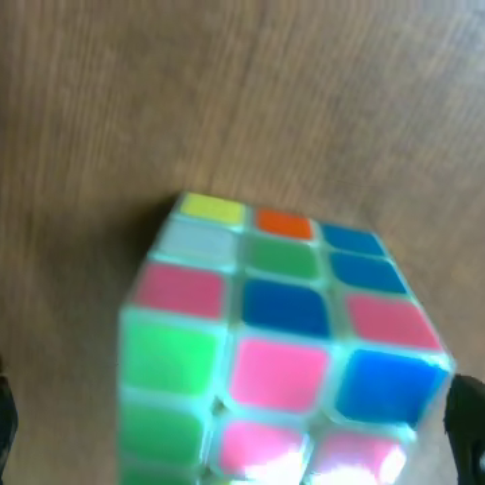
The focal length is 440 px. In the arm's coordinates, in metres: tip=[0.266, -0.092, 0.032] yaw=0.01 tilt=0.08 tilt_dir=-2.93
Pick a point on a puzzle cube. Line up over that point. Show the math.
Puzzle cube: at (279, 324)
Going straight down, the gripper lands at: (218, 401)
Gap right in the picture ≈ 0.010 m
Gap up in the picture ≈ 0.027 m
Picture right, in the arm's axes = (cos(yaw), sin(yaw)) = (cos(0.01), sin(0.01)) = (1.000, 0.010)
Picture up, in the arm's axes = (-sin(yaw), cos(yaw)) = (-0.010, 1.000)
Move = gap right * picture right + gap up * picture up = 0.010 * (1.000, 0.010) + 0.027 * (-0.010, 1.000) = (0.010, 0.027) m
Goal = tip + move = (0.266, -0.092) + (0.010, 0.027) = (0.276, -0.065) m
Length of the move = sqrt(0.010^2 + 0.027^2) = 0.029 m
Lined up already (within 0.02 m)? 0.029 >= 0.02, so no
